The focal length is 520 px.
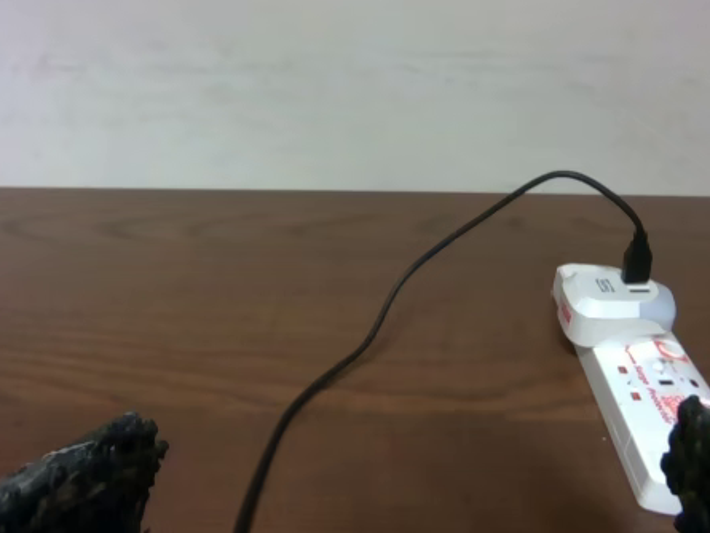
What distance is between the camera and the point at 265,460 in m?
0.298

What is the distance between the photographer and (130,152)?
63.8cm

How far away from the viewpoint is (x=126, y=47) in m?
0.577

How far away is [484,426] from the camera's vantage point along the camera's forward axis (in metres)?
0.304

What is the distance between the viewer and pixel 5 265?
1.702 feet

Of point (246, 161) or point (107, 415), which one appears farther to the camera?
point (246, 161)

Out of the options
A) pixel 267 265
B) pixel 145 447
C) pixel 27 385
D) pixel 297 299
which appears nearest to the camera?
pixel 145 447

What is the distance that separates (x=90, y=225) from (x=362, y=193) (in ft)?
0.990

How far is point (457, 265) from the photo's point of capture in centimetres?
46.5

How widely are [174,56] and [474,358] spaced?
1.502ft

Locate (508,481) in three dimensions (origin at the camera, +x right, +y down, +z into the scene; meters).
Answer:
(0.083, 0.116, 0.272)

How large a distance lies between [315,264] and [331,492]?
242 mm

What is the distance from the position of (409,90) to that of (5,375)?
446mm

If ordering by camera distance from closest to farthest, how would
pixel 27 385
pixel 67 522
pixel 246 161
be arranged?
1. pixel 67 522
2. pixel 27 385
3. pixel 246 161

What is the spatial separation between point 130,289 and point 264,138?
240mm

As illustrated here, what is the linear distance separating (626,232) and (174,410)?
0.440 m

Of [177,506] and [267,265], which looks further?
[267,265]

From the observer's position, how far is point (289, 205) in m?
0.604

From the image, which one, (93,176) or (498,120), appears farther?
(93,176)

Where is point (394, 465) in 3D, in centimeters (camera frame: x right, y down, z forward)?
(2.3, 11.1, 28.8)

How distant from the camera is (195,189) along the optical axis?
2.146ft

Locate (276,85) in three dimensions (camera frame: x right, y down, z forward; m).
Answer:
(-0.085, -0.199, 0.579)

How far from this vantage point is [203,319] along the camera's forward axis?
42.0cm
